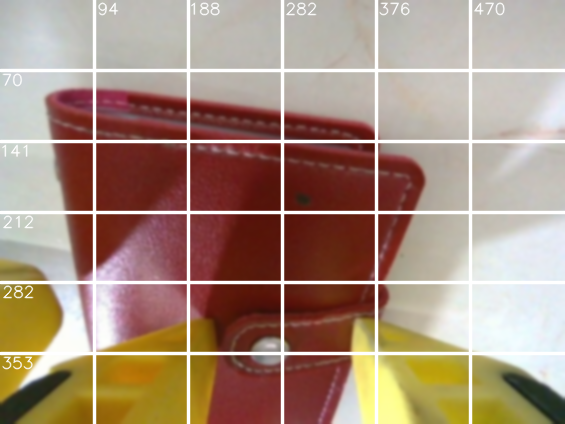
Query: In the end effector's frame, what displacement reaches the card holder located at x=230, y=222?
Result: left 0.012m, up 0.037m and back 0.004m
